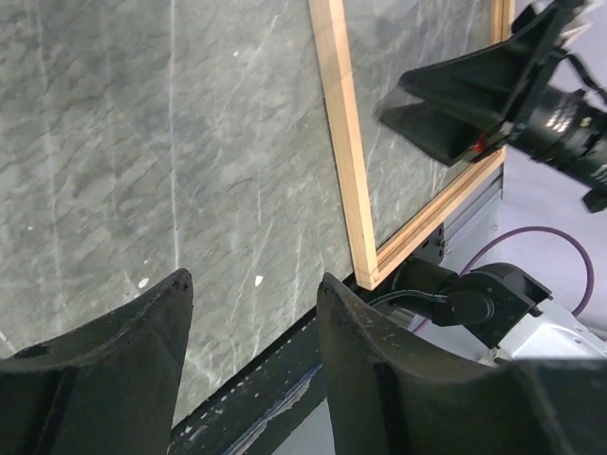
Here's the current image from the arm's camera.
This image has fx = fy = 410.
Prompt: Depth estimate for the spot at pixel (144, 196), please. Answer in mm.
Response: ~262 millimeters.

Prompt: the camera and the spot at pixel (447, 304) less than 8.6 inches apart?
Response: No.

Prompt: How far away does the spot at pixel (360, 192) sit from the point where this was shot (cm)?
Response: ~38.3 centimeters.

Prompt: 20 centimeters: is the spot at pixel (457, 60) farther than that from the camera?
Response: Yes.

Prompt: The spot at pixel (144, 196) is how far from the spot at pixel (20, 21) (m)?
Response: ~0.114 meters.

